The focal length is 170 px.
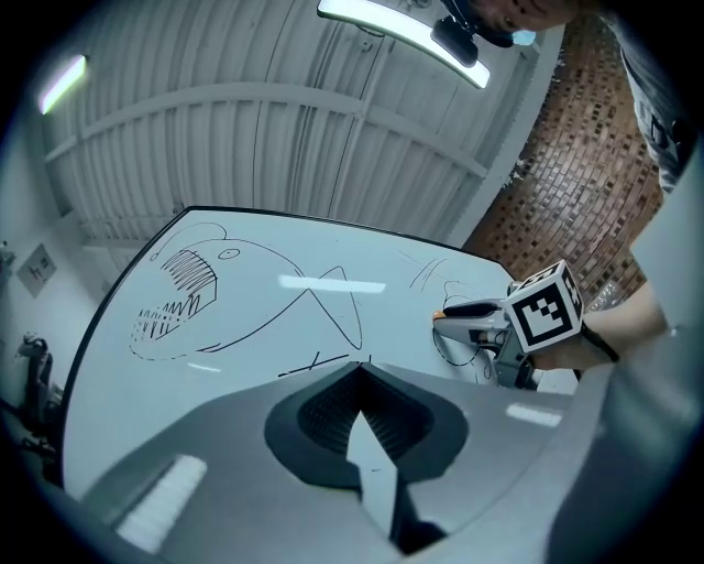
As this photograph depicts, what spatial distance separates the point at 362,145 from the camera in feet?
3.856

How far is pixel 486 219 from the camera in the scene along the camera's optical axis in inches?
49.94

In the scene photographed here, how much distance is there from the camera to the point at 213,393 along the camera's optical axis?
116 millimetres

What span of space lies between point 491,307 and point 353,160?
1527 mm

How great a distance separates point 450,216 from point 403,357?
6.930 ft

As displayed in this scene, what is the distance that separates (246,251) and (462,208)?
82.24 inches

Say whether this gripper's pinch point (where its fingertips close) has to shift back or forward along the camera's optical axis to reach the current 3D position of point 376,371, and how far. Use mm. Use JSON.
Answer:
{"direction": "back", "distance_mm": 19}

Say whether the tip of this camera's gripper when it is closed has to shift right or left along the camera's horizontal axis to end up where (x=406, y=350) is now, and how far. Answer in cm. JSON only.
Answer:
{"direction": "right", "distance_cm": 6.4}

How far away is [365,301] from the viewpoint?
0.261 m

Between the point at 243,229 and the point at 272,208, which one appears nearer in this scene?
the point at 243,229

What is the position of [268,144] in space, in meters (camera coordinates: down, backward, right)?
(-1.108, -1.033, -0.690)

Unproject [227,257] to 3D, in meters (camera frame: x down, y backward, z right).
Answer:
(-0.042, -0.240, -0.215)

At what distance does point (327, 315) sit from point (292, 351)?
0.222 feet

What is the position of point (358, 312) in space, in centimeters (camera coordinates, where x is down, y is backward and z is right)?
(4.5, -24.1, 0.5)

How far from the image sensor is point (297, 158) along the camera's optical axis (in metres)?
1.164

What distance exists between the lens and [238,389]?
0.128m

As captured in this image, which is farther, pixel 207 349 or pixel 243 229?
pixel 243 229

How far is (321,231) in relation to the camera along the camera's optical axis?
37.3 centimetres

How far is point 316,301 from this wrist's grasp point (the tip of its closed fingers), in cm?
14.1

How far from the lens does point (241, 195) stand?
1269 millimetres

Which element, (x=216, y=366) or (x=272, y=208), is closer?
(x=216, y=366)

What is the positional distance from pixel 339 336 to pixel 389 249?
0.880 feet

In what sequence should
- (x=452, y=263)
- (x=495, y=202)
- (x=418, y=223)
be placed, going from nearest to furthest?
1. (x=452, y=263)
2. (x=495, y=202)
3. (x=418, y=223)

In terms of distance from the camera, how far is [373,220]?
1718mm

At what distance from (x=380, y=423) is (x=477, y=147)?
7.209 ft

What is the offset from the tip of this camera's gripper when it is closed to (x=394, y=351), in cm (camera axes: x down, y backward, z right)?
(4.0, -10.0, 4.5)

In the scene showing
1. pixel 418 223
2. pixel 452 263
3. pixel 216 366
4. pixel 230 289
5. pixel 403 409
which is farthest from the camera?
pixel 418 223
